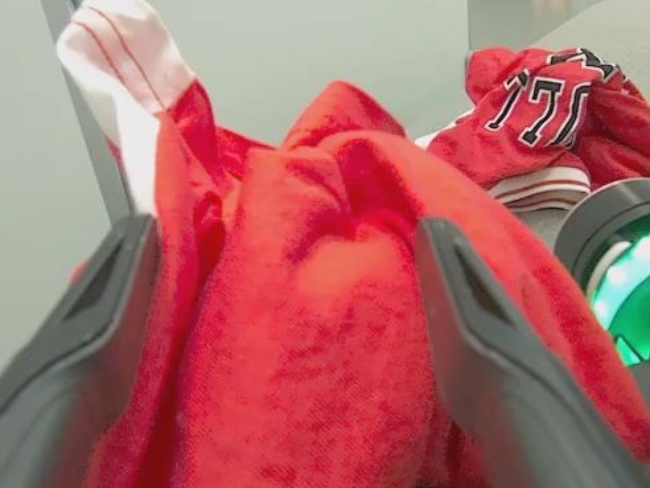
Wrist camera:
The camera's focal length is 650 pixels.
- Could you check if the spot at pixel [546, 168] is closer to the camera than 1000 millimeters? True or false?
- true
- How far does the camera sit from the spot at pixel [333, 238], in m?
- ~0.131 meters
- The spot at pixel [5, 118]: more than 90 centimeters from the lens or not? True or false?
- false
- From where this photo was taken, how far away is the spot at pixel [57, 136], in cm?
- ~65.0 centimeters
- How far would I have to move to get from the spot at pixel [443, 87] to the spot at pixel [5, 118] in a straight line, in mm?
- ~924 millimeters
